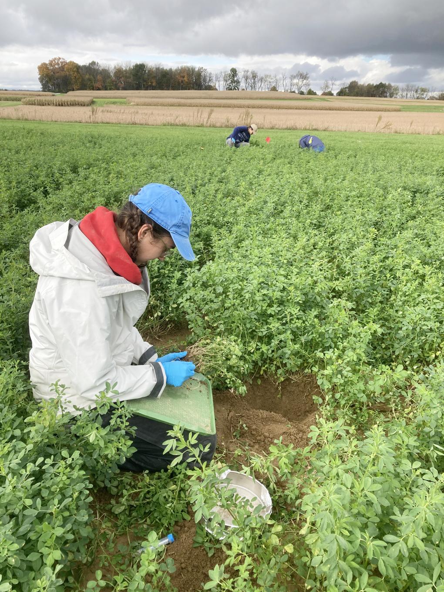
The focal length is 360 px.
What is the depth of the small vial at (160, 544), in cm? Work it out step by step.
Endpoints: (138, 553), (173, 535)
True span ≈ 21.6 cm
Span in the image = √((173 - 138)² + (553 - 535)²) = 39 px
Distance from the camera = focal length · true span / span in the image = 360 · 21.6 / 39 = 199.4 cm
